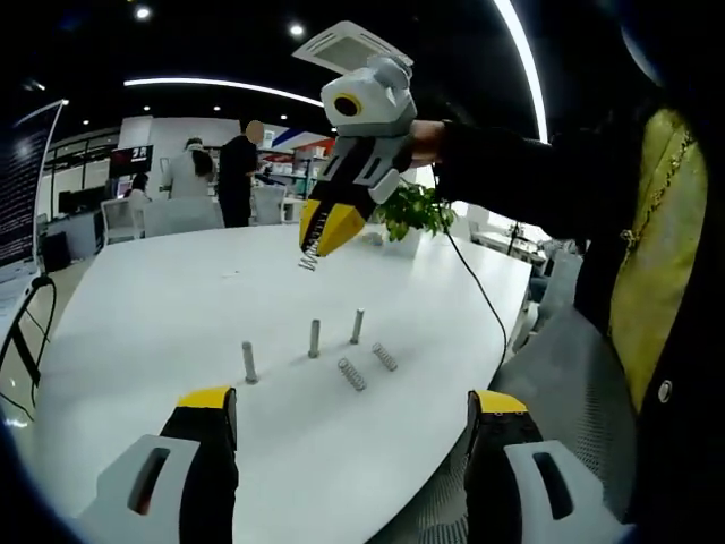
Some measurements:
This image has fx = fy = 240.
**Depth difference? the spot at pixel (359, 366) vs. the spot at pixel (415, 462). [cm]**
With the spot at pixel (415, 462) set to zero depth, the spot at pixel (359, 366) sits at 13.7 cm.

**What's the depth of the spot at pixel (267, 296) in this frame in cm?**
The range from the camera to the spot at pixel (267, 296) is 47.5 cm.

**Need the farther of the spot at pixel (420, 82) and the spot at pixel (376, 273) from the camera.**
Of the spot at pixel (420, 82) and the spot at pixel (376, 273), the one with the larger depth is the spot at pixel (420, 82).

**depth from camera for the spot at pixel (321, 438)
[cm]**
The distance between the camera and the spot at pixel (321, 438) comes out to 20.7 cm.

**Report the depth value at the spot at pixel (233, 119). [cm]**
The spot at pixel (233, 119) appears at a camera distance of 390.5 cm.

